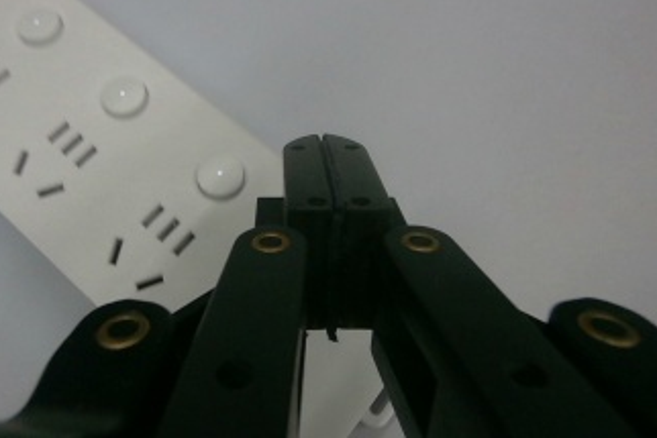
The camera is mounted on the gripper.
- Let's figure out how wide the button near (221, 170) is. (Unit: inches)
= 0.6
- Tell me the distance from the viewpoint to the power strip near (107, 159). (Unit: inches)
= 5.4
